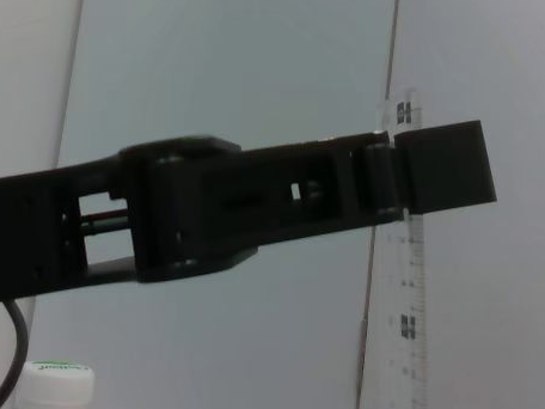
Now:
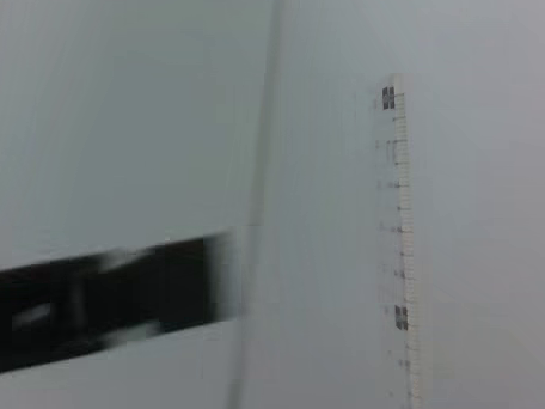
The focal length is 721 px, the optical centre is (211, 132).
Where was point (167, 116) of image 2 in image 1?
[290, 58]
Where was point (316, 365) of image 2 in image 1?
[451, 308]
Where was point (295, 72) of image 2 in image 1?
[430, 9]
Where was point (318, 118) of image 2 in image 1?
[455, 57]
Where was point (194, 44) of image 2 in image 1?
out of view
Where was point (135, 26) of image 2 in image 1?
out of view
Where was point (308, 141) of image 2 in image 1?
[444, 81]
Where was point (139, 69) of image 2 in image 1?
[260, 11]
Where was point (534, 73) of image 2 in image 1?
out of view
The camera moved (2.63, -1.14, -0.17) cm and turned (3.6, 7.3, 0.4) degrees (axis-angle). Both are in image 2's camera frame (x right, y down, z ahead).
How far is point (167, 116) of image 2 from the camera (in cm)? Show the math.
Same point in image 1: (290, 58)
Lens distortion: small
With the camera's turn undone = (290, 58) rotated by (-3.6, -7.3, -0.4) degrees = (197, 104)
Shift in x = 197 − 167 = 30 px
Pixels from centre = 197 − 211 = -14 px
Depth = (focal length × move right − pixels from centre × move ahead) ÷ shift = (721 × 2.63 − (-14) × (-0.17)) ÷ 30 = (1896.23 − 2.38) ÷ 30 = 1893.85 ÷ 30 = 63.1 cm
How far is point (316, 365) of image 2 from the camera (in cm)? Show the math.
Same point in image 1: (451, 308)
Lens distortion: small
With the camera's turn undone = (451, 308) rotated by (-3.6, -7.3, -0.4) degrees = (357, 349)
Shift in x = 357 − 316 = 41 px
Pixels from centre = 357 − 211 = 146 px
Depth = (focal length × move right − pixels from centre × move ahead) ÷ shift = (721 × 2.63 − 146 × (-0.17)) ÷ 41 = (1896.23 − (-24.82)) ÷ 41 = 1921.05 ÷ 41 = 46.9 cm
